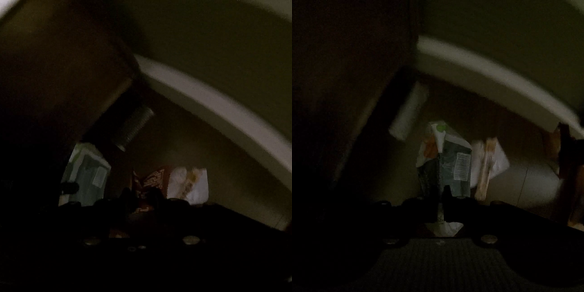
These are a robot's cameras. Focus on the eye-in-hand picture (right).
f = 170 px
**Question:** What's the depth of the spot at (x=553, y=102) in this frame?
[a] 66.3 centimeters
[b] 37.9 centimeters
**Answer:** [b] 37.9 centimeters

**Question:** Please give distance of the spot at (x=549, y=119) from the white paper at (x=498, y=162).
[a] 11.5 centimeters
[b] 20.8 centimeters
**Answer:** [b] 20.8 centimeters

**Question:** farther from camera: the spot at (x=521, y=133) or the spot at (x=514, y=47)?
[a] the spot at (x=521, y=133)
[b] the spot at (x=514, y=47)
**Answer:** [a] the spot at (x=521, y=133)

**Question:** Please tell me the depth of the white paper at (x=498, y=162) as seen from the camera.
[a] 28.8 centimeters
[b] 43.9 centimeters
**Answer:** [b] 43.9 centimeters

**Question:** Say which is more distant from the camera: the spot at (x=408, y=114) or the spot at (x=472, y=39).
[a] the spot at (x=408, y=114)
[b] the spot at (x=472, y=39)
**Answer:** [a] the spot at (x=408, y=114)

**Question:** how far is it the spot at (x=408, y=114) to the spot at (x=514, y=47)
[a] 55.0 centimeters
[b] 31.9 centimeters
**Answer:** [b] 31.9 centimeters

